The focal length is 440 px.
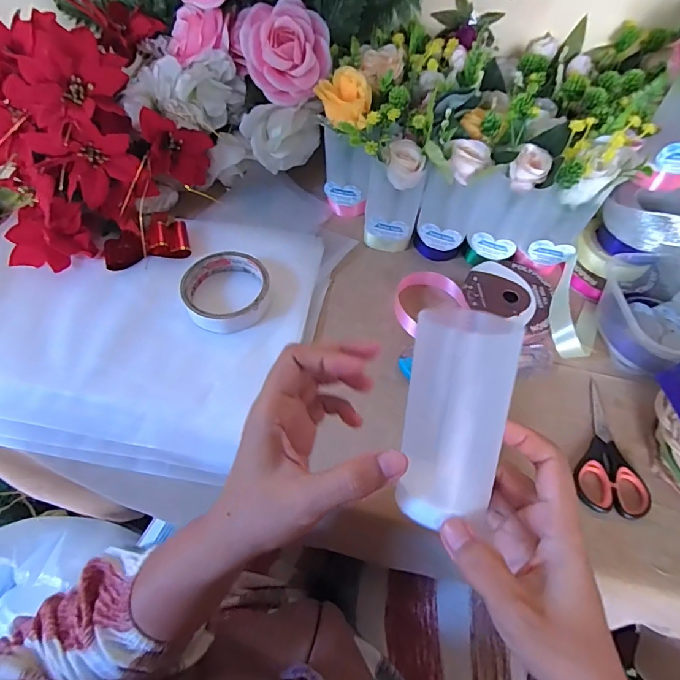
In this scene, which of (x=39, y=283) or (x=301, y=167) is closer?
(x=39, y=283)

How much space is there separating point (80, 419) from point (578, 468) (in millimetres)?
424

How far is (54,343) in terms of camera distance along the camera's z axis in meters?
0.415

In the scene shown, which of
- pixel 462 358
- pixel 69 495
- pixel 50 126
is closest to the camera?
pixel 462 358

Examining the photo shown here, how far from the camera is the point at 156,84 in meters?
0.463

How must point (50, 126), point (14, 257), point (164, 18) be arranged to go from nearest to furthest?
point (50, 126) → point (14, 257) → point (164, 18)

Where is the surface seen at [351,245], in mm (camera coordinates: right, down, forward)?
(12, -112, 508)

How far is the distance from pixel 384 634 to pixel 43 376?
400 millimetres

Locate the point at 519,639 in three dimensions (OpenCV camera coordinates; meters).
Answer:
(0.084, 0.140, 0.217)

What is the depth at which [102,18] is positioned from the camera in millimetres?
464

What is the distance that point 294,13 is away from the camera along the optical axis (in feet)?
1.400

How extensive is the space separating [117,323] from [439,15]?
1.634ft

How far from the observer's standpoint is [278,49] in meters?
0.431

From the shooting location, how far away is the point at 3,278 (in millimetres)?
451

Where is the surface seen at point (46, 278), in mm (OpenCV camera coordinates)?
(-317, -68, 457)

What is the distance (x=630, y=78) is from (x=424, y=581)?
1.768 feet

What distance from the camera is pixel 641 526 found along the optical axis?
1.161 ft

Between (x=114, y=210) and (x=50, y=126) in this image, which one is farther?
(x=114, y=210)

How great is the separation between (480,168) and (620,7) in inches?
9.59

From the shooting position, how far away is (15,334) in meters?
0.421

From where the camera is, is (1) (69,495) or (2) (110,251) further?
(1) (69,495)

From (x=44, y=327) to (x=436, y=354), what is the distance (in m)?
0.399

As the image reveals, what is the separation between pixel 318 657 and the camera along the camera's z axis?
0.347 meters
